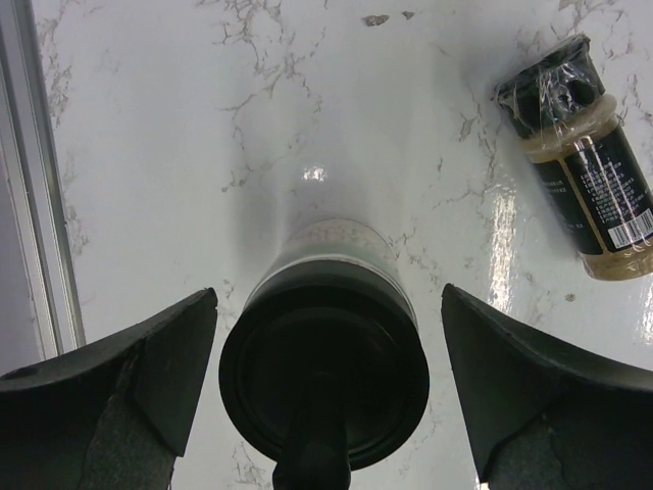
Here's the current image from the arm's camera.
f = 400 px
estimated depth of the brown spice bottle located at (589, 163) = 17 cm.
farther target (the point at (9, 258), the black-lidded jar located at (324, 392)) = The point at (9, 258).
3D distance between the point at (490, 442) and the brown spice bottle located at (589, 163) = 13 cm.
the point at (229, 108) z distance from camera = 20 cm.
